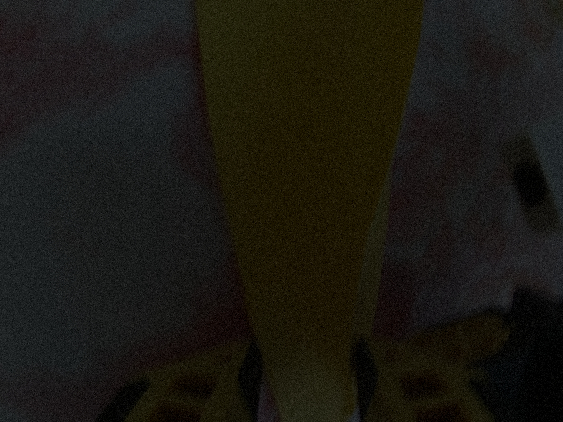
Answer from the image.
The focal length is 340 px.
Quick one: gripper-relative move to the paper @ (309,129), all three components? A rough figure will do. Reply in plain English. I'd say 0.01 m right, 0.05 m up and 0.04 m forward.
